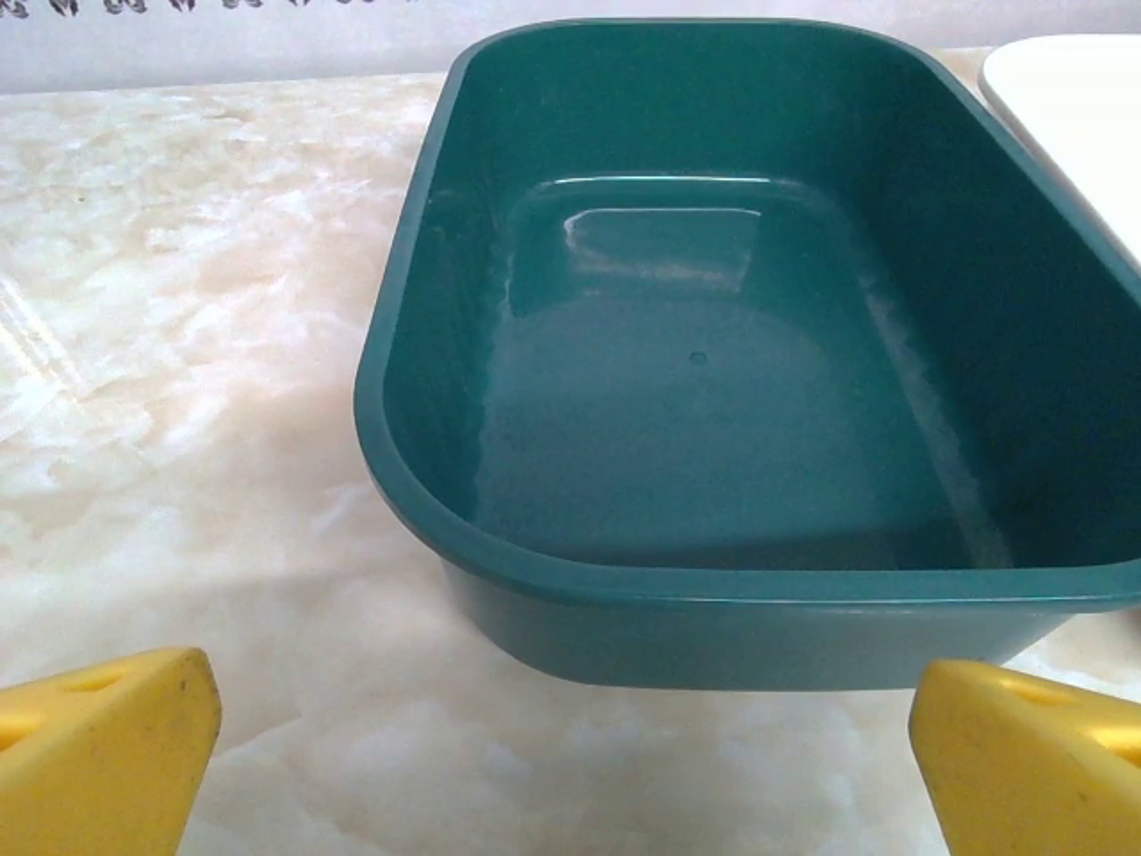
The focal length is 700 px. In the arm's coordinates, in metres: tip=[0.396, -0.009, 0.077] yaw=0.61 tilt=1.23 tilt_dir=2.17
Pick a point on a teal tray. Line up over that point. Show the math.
Teal tray: pixel (714, 411)
Spot straight below the gripper: (558, 830)
Error right in the image ≈ 0.047 m
Error up in the image ≈ 0.114 m
Image right, in the arm's axes = (cos(yaw), sin(yaw)) = (cos(0.61), sin(0.61)) = (0.820, 0.573)
Image up, in the arm's axes = (-sin(yaw), cos(yaw)) = (-0.573, 0.820)
Move = error right * image right + error up * image up = 0.047 * (0.820, 0.573) + 0.114 * (-0.573, 0.820) = (-0.027, 0.120) m
Goal = tip + move = (0.396, -0.009) + (-0.027, 0.120) = (0.369, 0.111) m
Length of the move = sqrt((-0.027)^2 + 0.120^2) = 0.123 m
Lined up to begin with (within 0.02 m)? 0.123 >= 0.02, so no
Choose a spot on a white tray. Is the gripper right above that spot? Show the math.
White tray: pixel (1079, 98)
Spot straight below the gripper: (558, 830)
Error right in the image ≈ 0.195 m
Error up in the image ≈ 0.234 m
Image right, in the arm's axes = (cos(yaw), sin(yaw)) = (cos(0.61), sin(0.61)) = (0.820, 0.573)
Image up, in the arm's axes = (-sin(yaw), cos(yaw)) = (-0.573, 0.820)
Move = error right * image right + error up * image up = 0.195 * (0.820, 0.573) + 0.234 * (-0.573, 0.820) = (0.026, 0.304) m
Goal = tip + move = (0.396, -0.009) + (0.026, 0.304) = (0.422, 0.295) m
Length of the move = sqrt(0.026^2 + 0.304^2) = 0.305 m
Lined up (within 0.02 m)? 0.305 >= 0.02, so no
